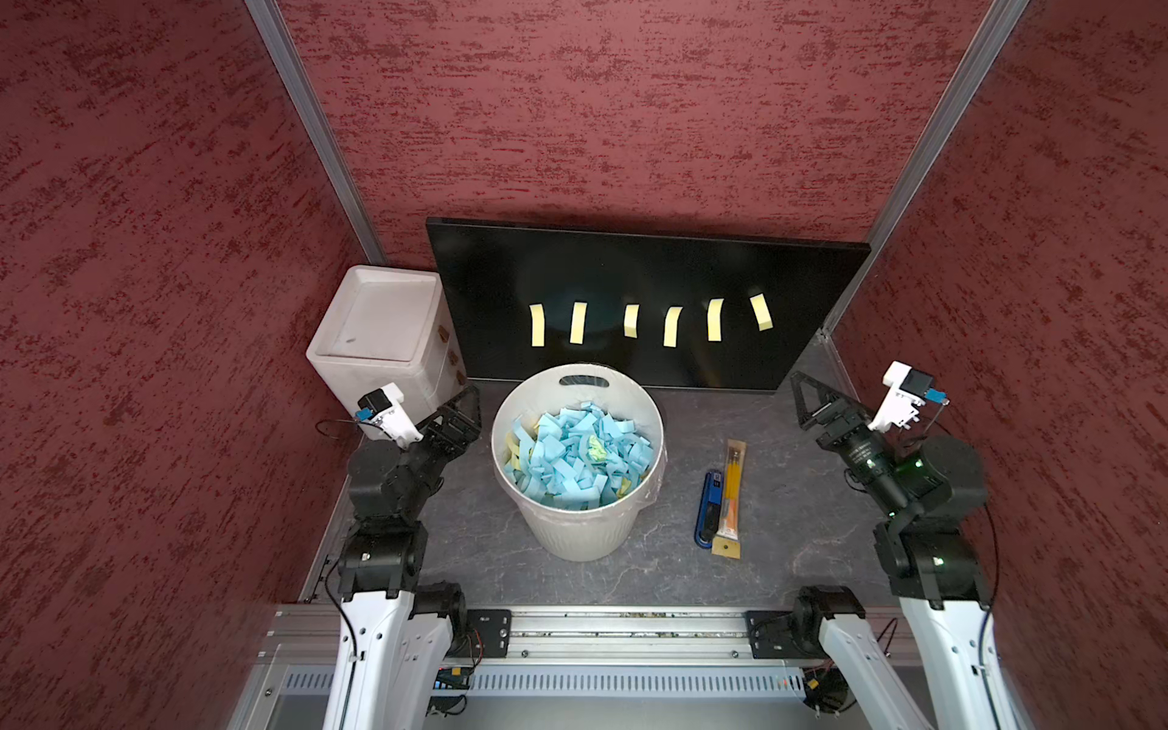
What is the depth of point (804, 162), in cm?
91.5
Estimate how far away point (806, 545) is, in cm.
85.7
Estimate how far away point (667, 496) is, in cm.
91.7
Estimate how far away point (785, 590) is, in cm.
80.4
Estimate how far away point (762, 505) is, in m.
0.91
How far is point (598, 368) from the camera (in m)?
0.75
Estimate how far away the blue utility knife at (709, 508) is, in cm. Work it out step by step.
True span ≈ 15.0 cm
Edge pixels: (703, 546), (715, 469)
Apparent span = √((715 − 703)² + (546 − 469)²) = 78 px
Focal length ≈ 440 px
Distance from the camera = focal length × true span / apparent span = 440 × 15.0 / 78 = 84.6 cm
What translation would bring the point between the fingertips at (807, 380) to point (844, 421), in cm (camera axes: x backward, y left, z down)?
8.8, -0.4, 4.7
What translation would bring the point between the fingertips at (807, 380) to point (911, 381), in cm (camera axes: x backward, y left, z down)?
9.7, -8.0, -0.3
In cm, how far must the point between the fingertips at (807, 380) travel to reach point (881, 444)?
12.8
